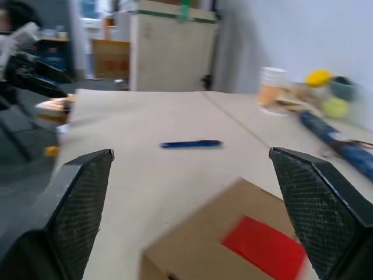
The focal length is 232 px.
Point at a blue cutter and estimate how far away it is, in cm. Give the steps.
Pixel: (190, 143)
Endpoints: (160, 145), (222, 143)
Span in the image = sqrt((222 - 160)^2 + (145 - 143)^2) = 62 px
True span: about 12.2 cm
Distance from the camera = focal length * true span / span in the image = 232 * 12.2 / 62 = 45.7 cm
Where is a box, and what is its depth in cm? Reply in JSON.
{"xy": [204, 244], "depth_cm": 17.8}
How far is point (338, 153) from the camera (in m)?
0.46
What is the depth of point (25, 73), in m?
0.39
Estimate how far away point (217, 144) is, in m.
0.45
